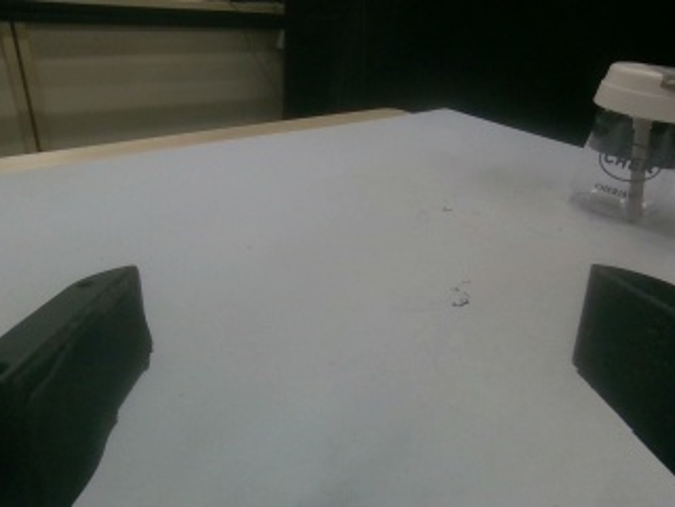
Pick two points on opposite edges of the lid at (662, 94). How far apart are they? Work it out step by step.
True size ≈ 3.4 cm
Edges: (659, 119), (666, 69)
Apparent size = √((666 - 659)² + (119 - 69)²) = 50 px
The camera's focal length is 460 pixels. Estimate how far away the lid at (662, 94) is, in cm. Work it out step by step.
Depth = focal length × true size / apparent size = 460 × 3.4 / 50 = 31.3 cm
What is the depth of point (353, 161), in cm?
45.2
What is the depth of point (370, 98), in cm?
127.1
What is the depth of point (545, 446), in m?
0.18
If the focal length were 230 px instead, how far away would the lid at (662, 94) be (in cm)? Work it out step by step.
Depth = focal length × true size / apparent size = 230 × 3.4 / 50 = 15.6 cm
